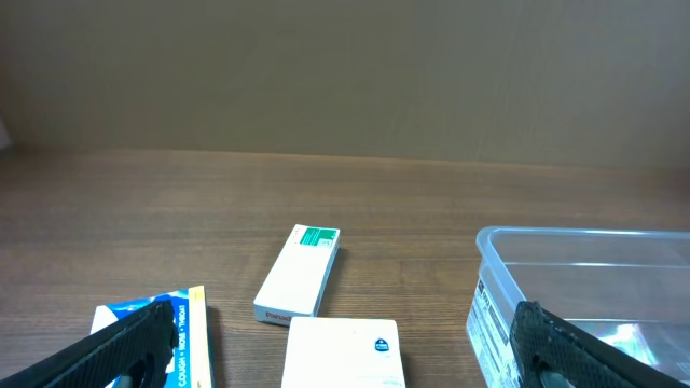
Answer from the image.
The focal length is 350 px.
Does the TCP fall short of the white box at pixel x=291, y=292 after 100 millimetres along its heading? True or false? True.
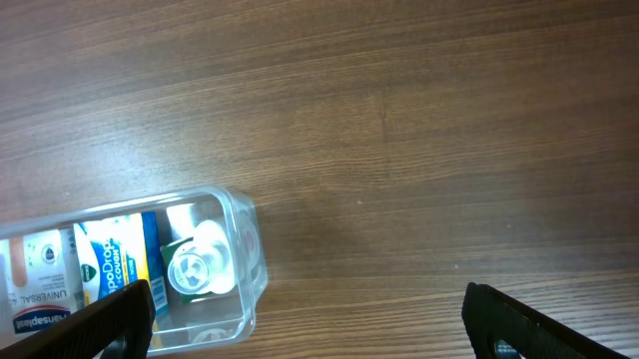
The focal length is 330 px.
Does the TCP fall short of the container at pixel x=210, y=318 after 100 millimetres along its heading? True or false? True.
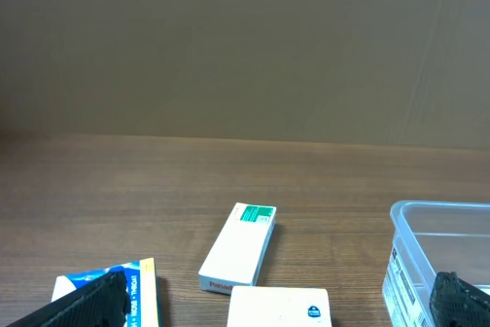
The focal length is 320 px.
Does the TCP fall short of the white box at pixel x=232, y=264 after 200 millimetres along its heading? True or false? False.
